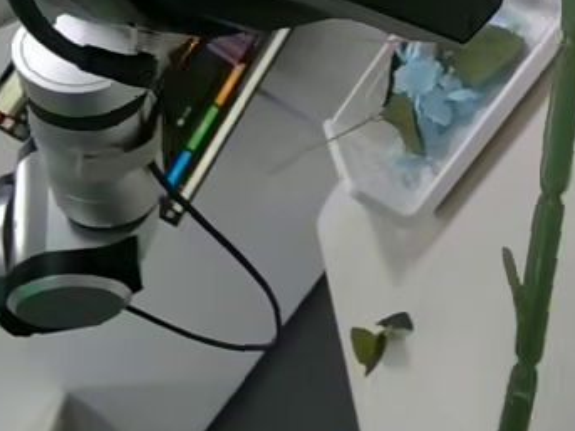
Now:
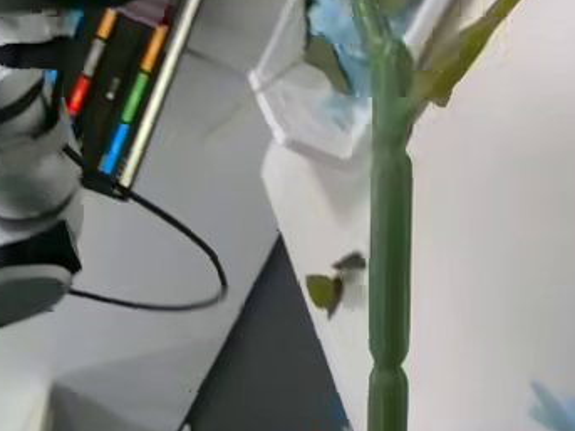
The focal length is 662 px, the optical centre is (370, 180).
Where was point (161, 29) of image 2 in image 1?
[239, 67]
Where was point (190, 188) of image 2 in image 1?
[237, 224]
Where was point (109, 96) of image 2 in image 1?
[179, 123]
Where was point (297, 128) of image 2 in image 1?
[365, 179]
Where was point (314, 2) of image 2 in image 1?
[401, 62]
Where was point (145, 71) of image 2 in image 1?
[217, 104]
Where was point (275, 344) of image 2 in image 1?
[293, 394]
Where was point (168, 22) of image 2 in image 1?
[246, 62]
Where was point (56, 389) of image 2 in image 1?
[70, 402]
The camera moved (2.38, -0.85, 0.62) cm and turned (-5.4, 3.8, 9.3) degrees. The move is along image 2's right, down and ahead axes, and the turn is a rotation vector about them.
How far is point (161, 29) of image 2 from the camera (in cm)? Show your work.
Same point in image 1: (239, 67)
Lens distortion: small
With the camera's turn undone = (239, 67) rotated by (5.4, -3.8, -9.3) degrees = (167, 27)
Disparity in x = 167 - 161 = 6 px, too small to triangulate
Estimated depth: about 202.5 cm
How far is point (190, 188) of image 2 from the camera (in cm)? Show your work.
Same point in image 1: (237, 224)
Lens distortion: small
With the camera's turn undone = (237, 224) rotated by (5.4, -3.8, -9.3) degrees = (195, 187)
Disparity in x = 195 - 190 = 5 px, too small to triangulate
Estimated depth: about 279.5 cm
